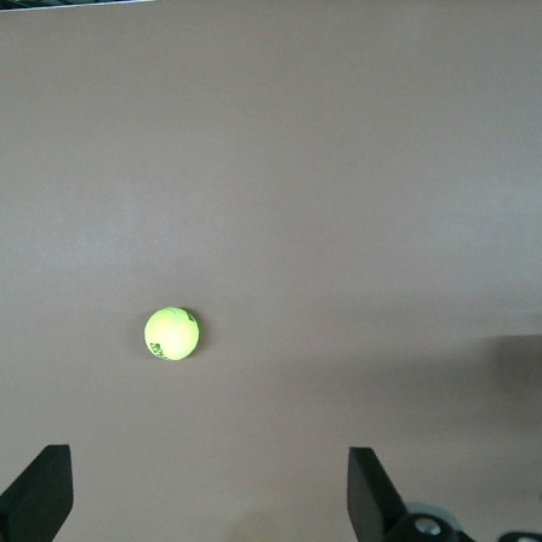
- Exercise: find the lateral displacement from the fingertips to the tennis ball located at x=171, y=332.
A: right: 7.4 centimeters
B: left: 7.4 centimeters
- B
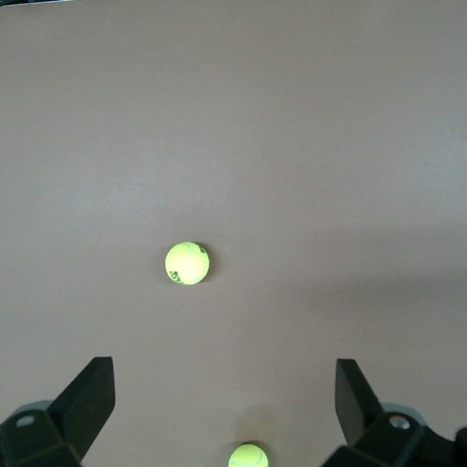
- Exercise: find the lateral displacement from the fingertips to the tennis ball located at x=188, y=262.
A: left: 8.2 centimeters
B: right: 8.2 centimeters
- A
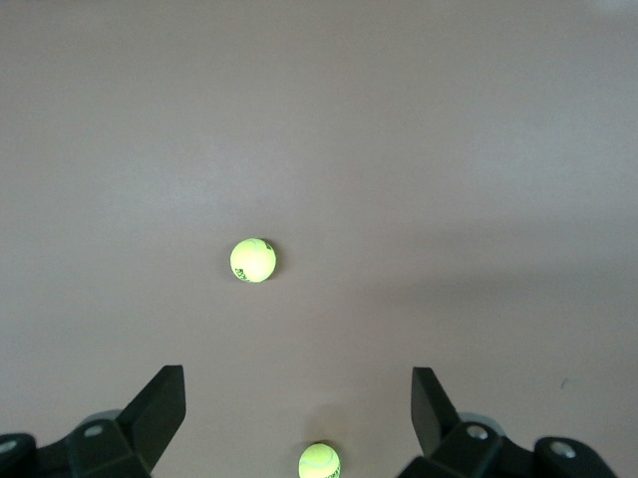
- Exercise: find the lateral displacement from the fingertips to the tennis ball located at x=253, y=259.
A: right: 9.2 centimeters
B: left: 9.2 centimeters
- B
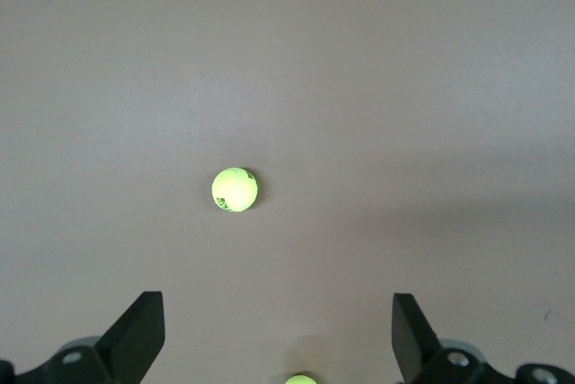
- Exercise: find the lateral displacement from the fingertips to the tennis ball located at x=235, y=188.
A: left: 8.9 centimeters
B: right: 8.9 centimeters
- A
